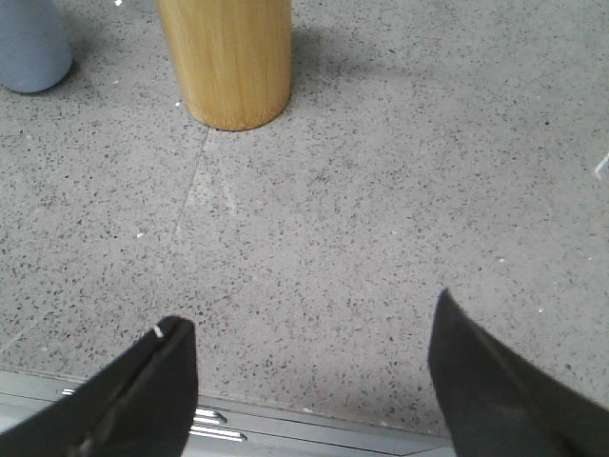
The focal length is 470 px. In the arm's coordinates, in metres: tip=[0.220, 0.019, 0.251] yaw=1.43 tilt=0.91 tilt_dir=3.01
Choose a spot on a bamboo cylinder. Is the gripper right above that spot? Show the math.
Bamboo cylinder: at (229, 45)
Going straight down, the gripper lands at: (315, 428)
Error right in the picture ≈ -0.044 m
Error up in the picture ≈ 0.192 m
Picture right, in the arm's axes = (cos(yaw), sin(yaw)) = (cos(1.43), sin(1.43)) = (0.140, 0.990)
Picture up, in the arm's axes = (-sin(yaw), cos(yaw)) = (-0.990, 0.140)
Move = error right · picture right + error up · picture up = -0.044 · (0.140, 0.990) + 0.192 · (-0.990, 0.140) = (-0.196, -0.017) m
New position = tip + move = (0.220, 0.019) + (-0.196, -0.017) = (0.024, 0.002) m
Length of the move = √((-0.196)² + (-0.017)²) = 0.197 m
Lined up (within 0.02 m)? 0.197 ≥ 0.02, so no
